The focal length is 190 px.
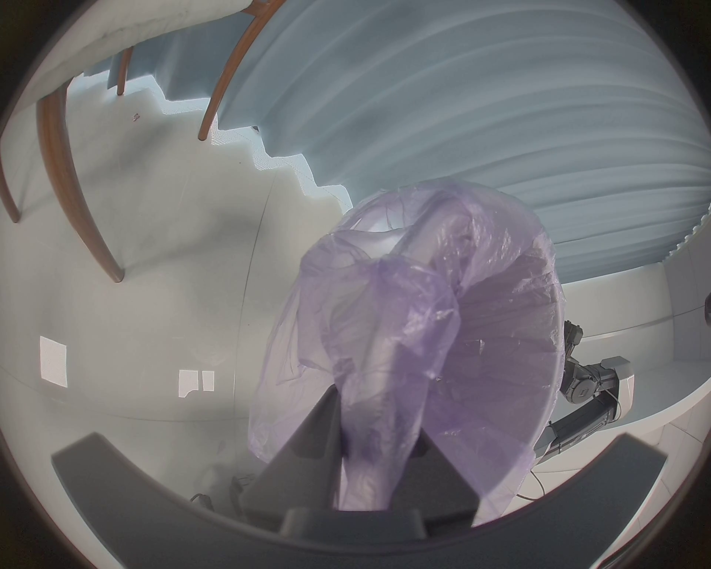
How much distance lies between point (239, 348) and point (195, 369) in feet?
0.396

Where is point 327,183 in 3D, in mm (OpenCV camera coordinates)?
(-108, -389, 672)

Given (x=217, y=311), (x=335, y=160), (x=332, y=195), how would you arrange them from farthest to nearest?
(x=332, y=195) → (x=335, y=160) → (x=217, y=311)

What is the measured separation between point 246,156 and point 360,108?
372mm

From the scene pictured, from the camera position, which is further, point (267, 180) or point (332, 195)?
point (332, 195)

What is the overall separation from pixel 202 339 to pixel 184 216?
294 millimetres

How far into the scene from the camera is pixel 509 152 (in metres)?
0.425

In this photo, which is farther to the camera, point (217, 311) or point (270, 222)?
point (270, 222)

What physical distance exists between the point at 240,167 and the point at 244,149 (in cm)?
7.8

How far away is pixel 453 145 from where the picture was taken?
471 millimetres

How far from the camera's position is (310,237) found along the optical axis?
0.660 meters

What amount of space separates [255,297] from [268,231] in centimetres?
20.2

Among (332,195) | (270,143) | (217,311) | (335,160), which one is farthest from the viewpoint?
(332,195)

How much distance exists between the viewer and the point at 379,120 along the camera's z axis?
44.4 centimetres

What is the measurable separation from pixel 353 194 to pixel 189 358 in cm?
77.5

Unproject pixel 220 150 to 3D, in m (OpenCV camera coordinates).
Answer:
(-0.395, -0.395, 0.413)

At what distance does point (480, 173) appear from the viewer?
542 millimetres

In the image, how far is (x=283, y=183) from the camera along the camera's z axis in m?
0.595

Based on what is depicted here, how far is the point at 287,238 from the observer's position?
585 mm

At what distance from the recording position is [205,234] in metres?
0.384

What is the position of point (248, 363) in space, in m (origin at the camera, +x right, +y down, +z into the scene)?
(-0.282, 0.205, 0.442)

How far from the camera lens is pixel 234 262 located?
1.440 feet

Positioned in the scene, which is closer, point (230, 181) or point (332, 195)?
point (230, 181)
